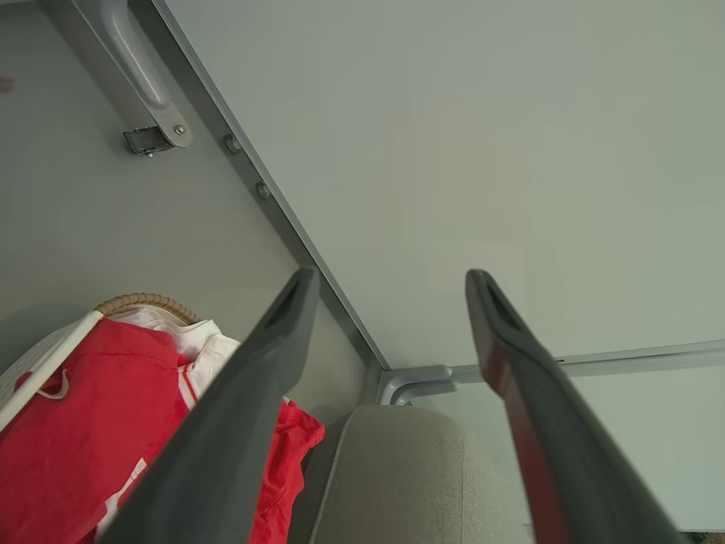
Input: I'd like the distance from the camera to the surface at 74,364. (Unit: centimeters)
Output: 28.0 centimeters
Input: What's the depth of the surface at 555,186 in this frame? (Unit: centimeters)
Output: 55.1 centimeters
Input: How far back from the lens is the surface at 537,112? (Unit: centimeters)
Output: 48.8 centimeters
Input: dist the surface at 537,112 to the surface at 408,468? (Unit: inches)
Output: 22.0 inches
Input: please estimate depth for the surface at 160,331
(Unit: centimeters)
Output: 35.5 centimeters
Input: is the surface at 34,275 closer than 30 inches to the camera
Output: yes
